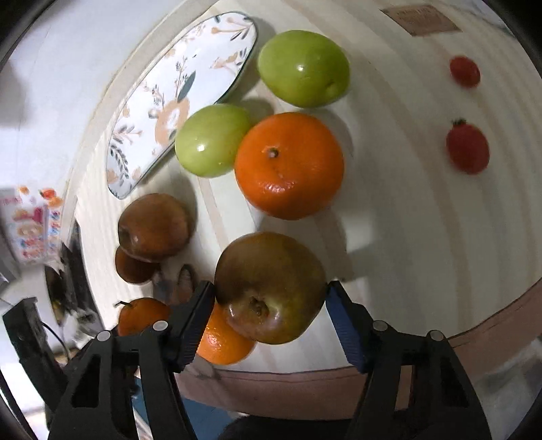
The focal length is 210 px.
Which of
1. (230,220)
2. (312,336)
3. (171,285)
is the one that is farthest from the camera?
(171,285)

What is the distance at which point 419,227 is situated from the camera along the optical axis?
0.353 feet

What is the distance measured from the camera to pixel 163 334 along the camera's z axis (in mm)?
66

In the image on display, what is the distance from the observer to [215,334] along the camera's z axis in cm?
12.5

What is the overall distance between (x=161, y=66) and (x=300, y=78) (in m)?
0.219

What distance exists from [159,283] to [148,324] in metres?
0.070

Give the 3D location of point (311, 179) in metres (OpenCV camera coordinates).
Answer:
(0.020, -0.024, 0.097)

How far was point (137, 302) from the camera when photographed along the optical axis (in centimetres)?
17.8

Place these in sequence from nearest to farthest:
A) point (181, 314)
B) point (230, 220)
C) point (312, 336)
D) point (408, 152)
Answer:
point (181, 314), point (408, 152), point (312, 336), point (230, 220)

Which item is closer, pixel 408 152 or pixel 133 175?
pixel 408 152

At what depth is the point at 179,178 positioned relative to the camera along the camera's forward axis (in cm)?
19.5

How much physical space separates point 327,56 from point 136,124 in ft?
0.878

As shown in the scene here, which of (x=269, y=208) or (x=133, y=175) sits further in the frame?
(x=133, y=175)

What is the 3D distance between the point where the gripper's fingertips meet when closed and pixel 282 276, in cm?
4.0

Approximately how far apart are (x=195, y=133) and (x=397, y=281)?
0.162 m

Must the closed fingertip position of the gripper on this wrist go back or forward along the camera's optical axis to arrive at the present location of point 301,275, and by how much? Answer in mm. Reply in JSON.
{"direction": "back", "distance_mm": 34}

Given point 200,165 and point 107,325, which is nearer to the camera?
point 200,165

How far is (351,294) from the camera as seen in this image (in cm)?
13.1

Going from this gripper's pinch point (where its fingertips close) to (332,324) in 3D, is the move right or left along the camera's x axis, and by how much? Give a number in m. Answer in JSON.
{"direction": "right", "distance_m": 0.044}

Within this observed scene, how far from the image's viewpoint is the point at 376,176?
0.118 metres

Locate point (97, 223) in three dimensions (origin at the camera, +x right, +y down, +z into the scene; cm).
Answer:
(-36.3, -1.4, 33.1)

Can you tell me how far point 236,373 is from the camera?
0.605ft

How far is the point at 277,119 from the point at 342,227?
0.255ft

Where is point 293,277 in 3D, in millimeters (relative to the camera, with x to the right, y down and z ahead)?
(11, 21, 93)

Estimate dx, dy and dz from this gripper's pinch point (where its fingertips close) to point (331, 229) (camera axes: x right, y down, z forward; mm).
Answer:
(39, -37, 5)

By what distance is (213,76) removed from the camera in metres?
0.160

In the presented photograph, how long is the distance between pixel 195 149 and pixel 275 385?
21.3cm
